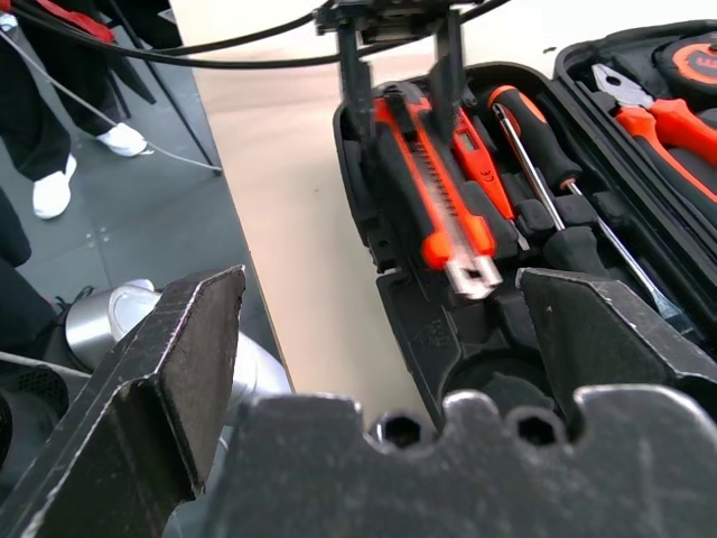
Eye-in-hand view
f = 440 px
Operator: Given the spot at x=617, y=353 and the spot at x=446, y=281, return the one farther from the camera.
Robot: the spot at x=446, y=281
Operator: Please tell me the depth of the spot at x=231, y=96 as seen from the camera.
Robot: 33.8 cm
Operator: Quick check: how far is the spot at x=616, y=380 from the spot at x=446, y=281?
Robot: 12.3 cm
Operator: Find the distance between the spot at x=613, y=243 and the spot at x=617, y=353.
Robot: 17.5 cm
Operator: Okay, the spot at x=616, y=380 versus the spot at x=635, y=152: which one's closer to the camera?
Robot: the spot at x=616, y=380
